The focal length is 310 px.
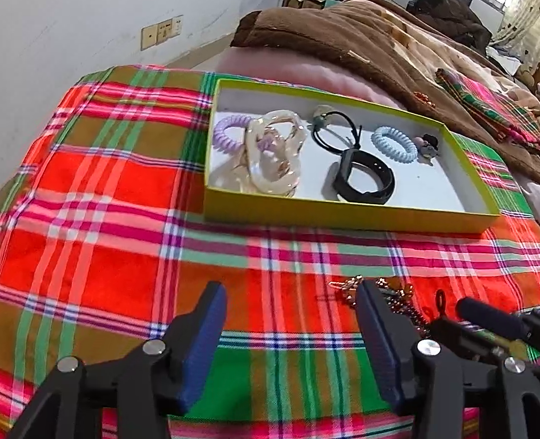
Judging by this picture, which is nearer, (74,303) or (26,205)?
(74,303)

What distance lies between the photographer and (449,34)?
161.2 centimetres

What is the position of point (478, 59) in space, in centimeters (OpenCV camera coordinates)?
(119.0, -91.8, 128.9)

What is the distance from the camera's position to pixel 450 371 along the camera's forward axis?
0.204ft

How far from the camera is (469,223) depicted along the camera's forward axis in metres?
0.244

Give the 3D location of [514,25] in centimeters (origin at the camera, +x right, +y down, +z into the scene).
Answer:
(193.7, -154.6, 148.4)

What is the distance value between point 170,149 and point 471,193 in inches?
12.13

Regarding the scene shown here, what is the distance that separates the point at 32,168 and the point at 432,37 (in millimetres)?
1754

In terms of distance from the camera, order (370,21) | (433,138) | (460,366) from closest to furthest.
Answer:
1. (460,366)
2. (433,138)
3. (370,21)

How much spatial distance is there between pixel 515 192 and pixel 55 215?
540 mm

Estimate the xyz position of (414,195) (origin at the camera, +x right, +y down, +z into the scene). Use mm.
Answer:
(140, -23, 274)

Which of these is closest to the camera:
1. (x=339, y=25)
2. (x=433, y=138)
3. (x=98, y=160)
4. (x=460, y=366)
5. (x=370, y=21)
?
(x=460, y=366)

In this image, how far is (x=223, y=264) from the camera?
0.627ft

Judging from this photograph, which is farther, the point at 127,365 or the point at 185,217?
the point at 185,217

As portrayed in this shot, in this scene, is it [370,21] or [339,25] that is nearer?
[339,25]

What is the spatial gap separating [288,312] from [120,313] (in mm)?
100

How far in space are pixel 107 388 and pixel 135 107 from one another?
0.271 meters

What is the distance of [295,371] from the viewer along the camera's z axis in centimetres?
16.0

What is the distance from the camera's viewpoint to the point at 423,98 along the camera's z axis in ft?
1.724

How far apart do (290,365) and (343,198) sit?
0.470ft

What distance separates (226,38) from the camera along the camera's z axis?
1480 millimetres

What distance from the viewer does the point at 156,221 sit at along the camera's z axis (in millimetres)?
197

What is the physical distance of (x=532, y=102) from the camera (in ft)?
2.732
